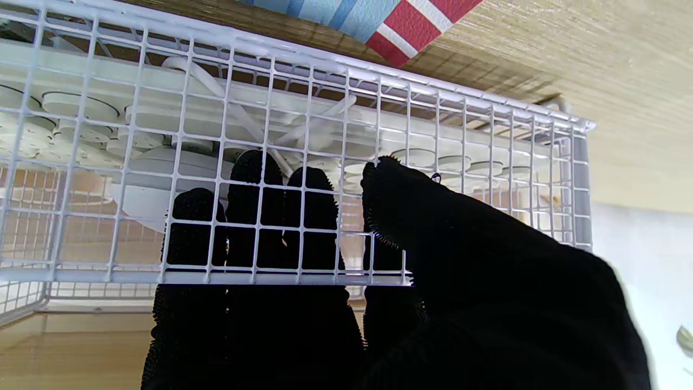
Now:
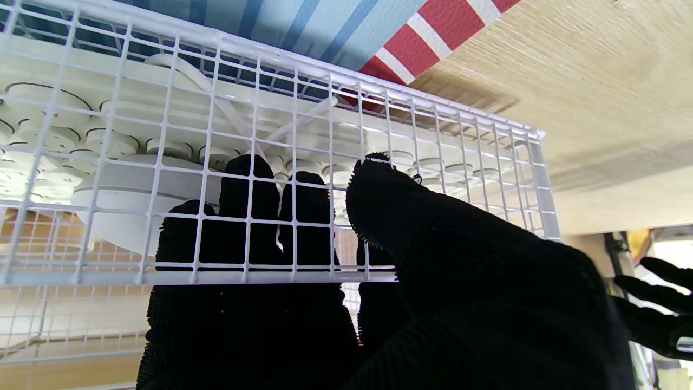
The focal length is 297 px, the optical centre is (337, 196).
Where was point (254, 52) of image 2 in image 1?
moved
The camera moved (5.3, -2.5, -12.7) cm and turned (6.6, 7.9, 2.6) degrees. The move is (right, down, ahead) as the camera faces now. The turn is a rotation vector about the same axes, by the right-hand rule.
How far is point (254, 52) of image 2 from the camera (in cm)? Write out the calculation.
Match in image 1: it moved, so can't triangulate
Estimated depth ≈ 10.9 cm
